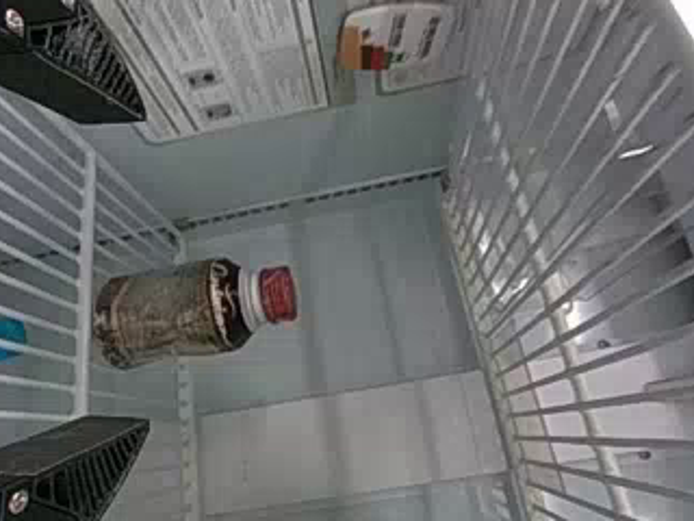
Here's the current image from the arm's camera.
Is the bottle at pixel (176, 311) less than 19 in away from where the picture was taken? Yes.
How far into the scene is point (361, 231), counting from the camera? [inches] Around 19.0 in.
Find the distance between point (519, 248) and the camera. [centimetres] Around 32.5 cm.
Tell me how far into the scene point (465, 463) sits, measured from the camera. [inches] Around 15.6 in.
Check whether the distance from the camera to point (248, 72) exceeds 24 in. No.
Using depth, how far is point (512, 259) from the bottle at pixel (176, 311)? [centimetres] Around 22.6 cm.
